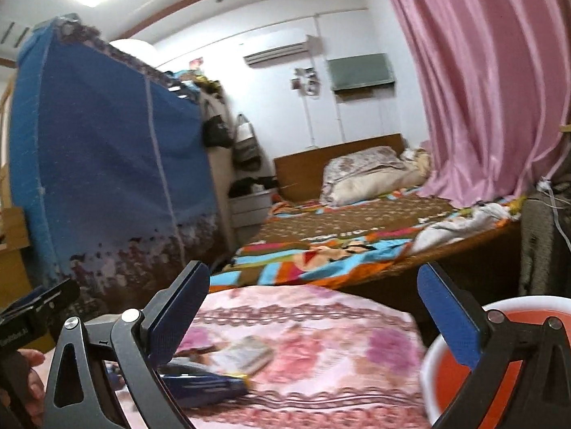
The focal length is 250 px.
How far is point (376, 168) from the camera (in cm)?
211.8
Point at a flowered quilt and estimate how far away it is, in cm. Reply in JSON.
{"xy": [340, 381], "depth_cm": 18.3}
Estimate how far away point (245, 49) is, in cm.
252.3
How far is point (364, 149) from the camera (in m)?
2.60
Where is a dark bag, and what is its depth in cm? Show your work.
Position in the image: (246, 155)
Edges: (247, 119), (247, 171)
Span in the image = 171 - 119 = 52 px
Real span ≈ 59.5 cm
Depth = focal length * real span / span in the image = 250 * 59.5 / 52 = 286.1 cm
